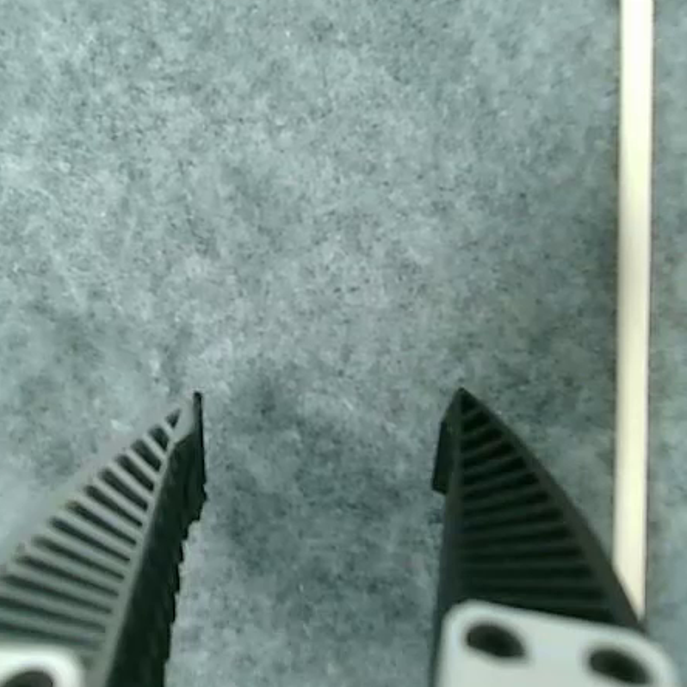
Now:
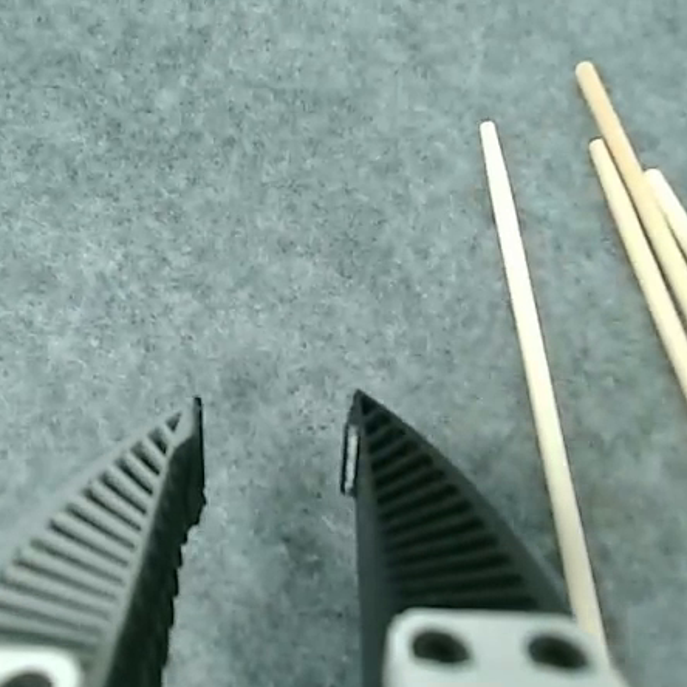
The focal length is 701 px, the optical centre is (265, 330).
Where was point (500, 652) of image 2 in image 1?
on the gripper
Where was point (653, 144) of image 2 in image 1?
out of view
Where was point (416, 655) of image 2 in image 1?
on the gripper
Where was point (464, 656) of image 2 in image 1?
on the gripper
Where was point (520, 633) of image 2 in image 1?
on the gripper
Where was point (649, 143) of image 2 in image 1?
out of view
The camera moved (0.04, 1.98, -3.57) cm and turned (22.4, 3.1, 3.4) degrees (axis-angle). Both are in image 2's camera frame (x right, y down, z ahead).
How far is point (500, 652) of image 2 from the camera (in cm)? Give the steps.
Match in image 1: it moves with the camera, so can't triangulate
Depth ≈ 7.2 cm
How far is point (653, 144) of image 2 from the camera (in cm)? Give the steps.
Match in image 1: out of view, so can't triangulate
Depth ≈ 21.8 cm
